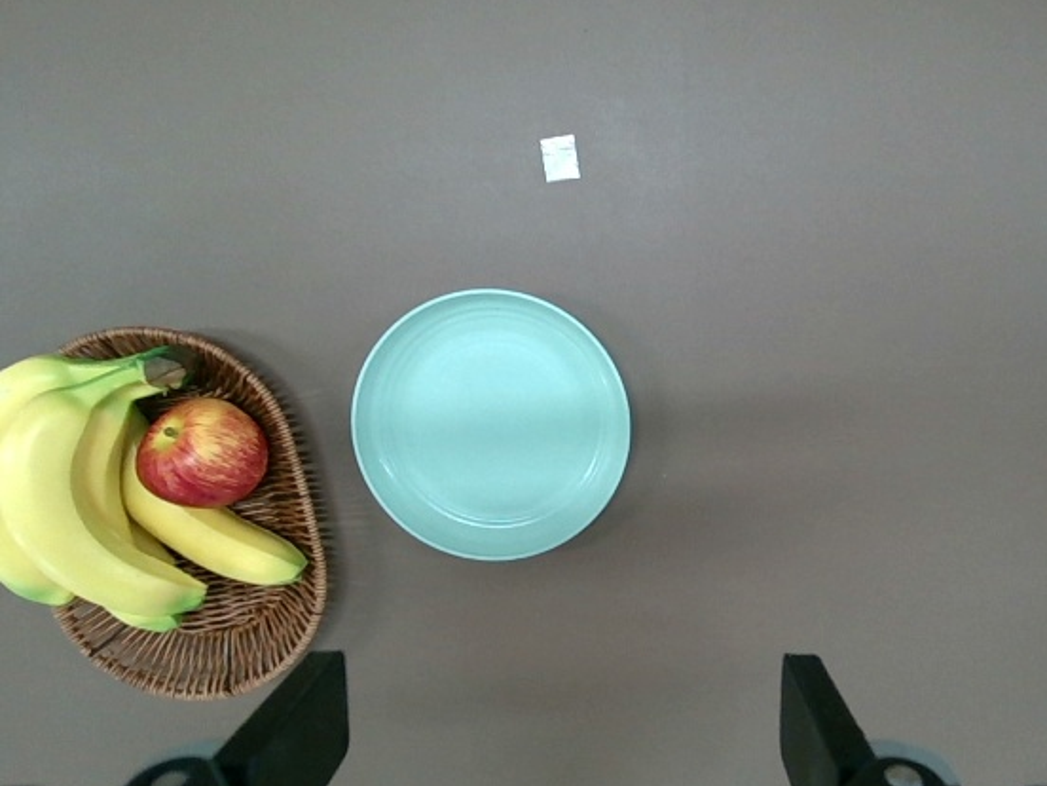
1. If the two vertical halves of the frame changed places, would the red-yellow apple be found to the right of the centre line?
yes
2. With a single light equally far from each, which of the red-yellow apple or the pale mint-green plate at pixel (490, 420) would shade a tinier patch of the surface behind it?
the red-yellow apple
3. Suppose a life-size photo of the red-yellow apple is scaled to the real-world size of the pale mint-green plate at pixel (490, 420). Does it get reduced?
no
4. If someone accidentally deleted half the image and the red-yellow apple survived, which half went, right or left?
right
